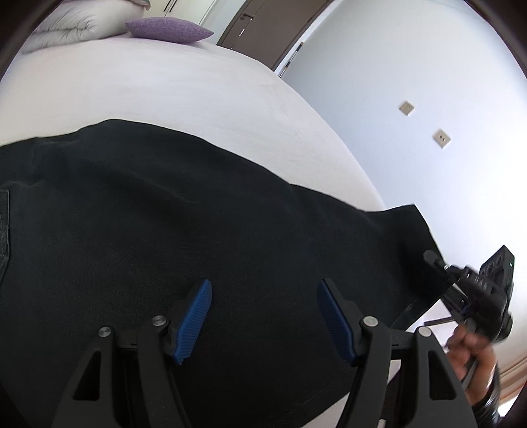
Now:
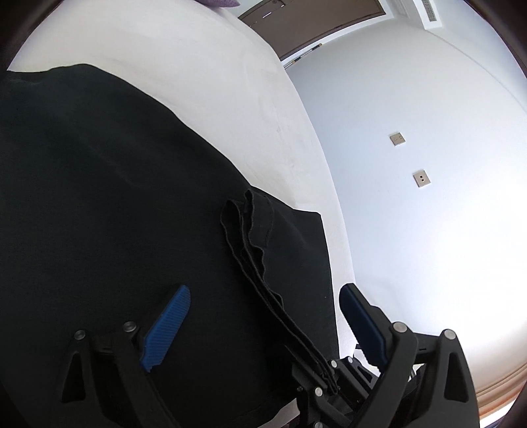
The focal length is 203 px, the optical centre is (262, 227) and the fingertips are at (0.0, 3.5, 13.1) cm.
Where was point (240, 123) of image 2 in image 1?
[259, 136]
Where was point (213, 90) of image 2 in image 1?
[224, 113]
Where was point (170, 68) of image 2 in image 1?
[180, 105]
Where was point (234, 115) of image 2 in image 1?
[251, 130]
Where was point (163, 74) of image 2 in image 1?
[176, 111]
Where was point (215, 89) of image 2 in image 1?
[226, 113]
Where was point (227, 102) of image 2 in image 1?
[240, 121]
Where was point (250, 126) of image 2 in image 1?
[269, 136]
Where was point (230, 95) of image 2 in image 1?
[241, 115]
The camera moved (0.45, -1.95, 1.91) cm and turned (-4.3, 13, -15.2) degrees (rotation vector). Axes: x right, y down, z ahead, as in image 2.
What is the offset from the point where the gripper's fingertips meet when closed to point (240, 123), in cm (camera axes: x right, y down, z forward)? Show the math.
In image 1: (259, 136)
Lens distortion: too large to triangulate
Depth by eye ≈ 23.4 cm
Right of the camera ≈ -2.8 cm
Down from the camera ≈ -13.2 cm
From the fingertips = (right, down, depth) − fingertips = (-2.8, -13.2, 23.4) − (0.0, 3.5, 13.1) = (-2.8, -16.7, 10.3) cm
Is that point where the fingertips would close? no
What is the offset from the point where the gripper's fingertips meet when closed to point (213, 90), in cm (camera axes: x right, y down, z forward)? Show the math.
In image 1: (224, 113)
Lens distortion: too large to triangulate
Depth by eye ≈ 21.5 cm
Right of the camera ≈ -6.5 cm
Down from the camera ≈ -17.9 cm
From the fingertips = (right, down, depth) − fingertips = (-6.5, -17.9, 21.5) − (0.0, 3.5, 13.1) = (-6.5, -21.4, 8.4) cm
Is that point where the fingertips would close? no
